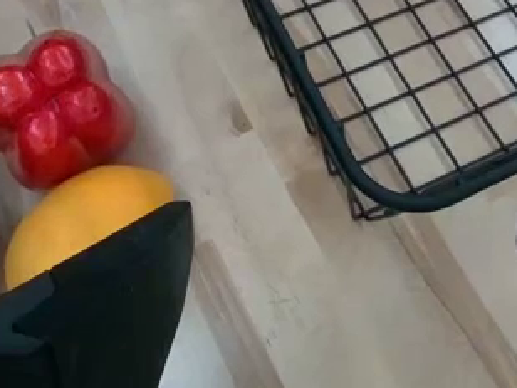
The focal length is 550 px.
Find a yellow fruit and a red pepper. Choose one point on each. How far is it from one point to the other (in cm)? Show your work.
Yellow fruit: pixel (113, 194), depth ~ 22.4 cm
Red pepper: pixel (46, 108), depth ~ 21.9 cm
Offset across the image ~ 4.3 cm
Depth offset = 22.4 - 21.9 = 0.5 cm
Total distance = sqrt(offset across the image**2 + depth offset**2) = sqrt(4.3**2 + 0.5**2) = 4.3 cm
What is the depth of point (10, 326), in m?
0.061
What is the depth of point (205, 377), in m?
0.244
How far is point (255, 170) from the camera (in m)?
0.284
